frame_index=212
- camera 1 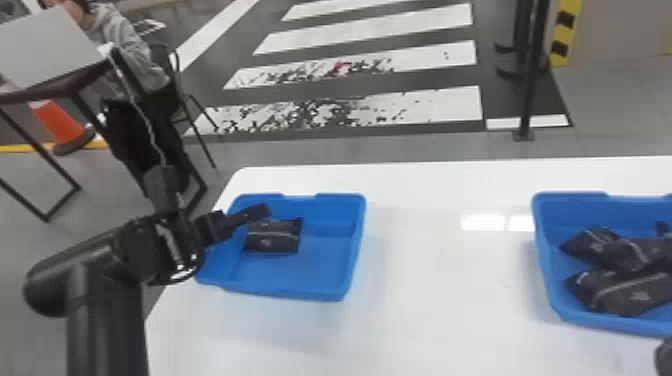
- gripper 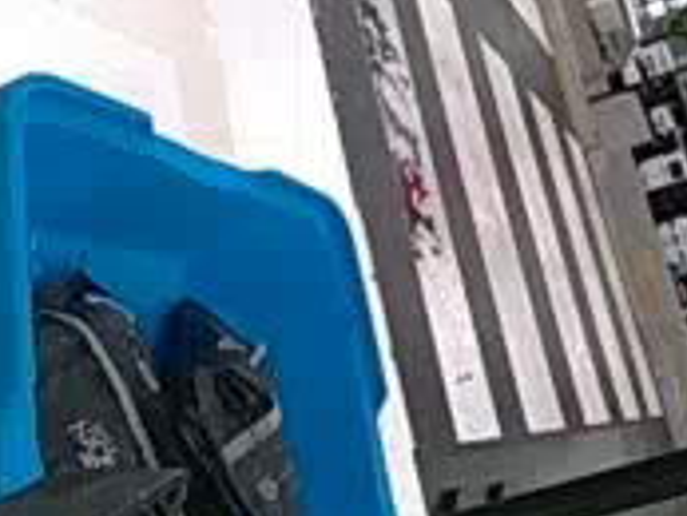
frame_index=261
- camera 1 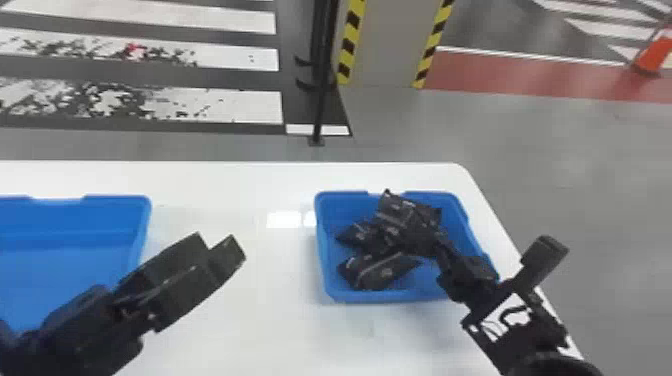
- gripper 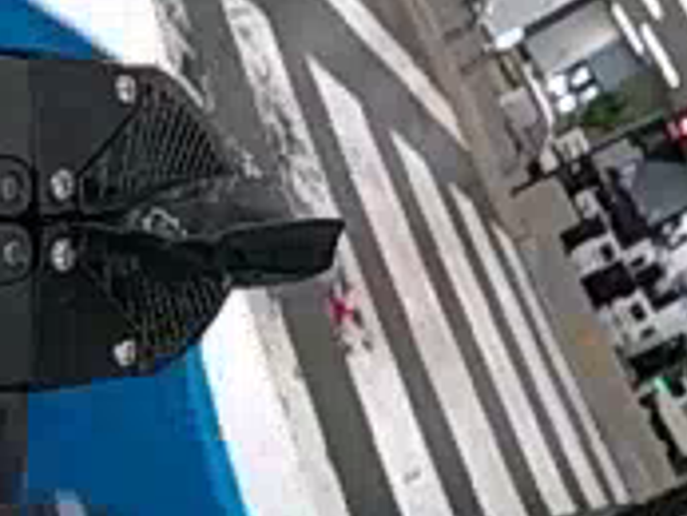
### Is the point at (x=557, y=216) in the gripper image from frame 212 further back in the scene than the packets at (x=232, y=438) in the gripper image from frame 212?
Yes

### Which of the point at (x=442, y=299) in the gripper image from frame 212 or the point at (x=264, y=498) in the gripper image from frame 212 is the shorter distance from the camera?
The point at (x=264, y=498) in the gripper image from frame 212

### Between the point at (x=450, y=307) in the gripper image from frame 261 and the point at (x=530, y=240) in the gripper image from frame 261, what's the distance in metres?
3.22 m

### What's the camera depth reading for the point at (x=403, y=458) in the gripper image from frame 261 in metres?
2.74 m

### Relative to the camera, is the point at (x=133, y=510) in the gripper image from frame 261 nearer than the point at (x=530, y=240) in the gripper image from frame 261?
Yes

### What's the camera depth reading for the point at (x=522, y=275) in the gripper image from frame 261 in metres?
6.47 m

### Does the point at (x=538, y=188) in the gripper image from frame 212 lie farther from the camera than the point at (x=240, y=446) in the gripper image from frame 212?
Yes

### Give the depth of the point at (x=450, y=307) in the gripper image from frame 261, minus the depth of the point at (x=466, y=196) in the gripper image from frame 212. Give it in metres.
0.58 m

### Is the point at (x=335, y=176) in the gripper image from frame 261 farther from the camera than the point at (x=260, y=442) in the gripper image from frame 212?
Yes

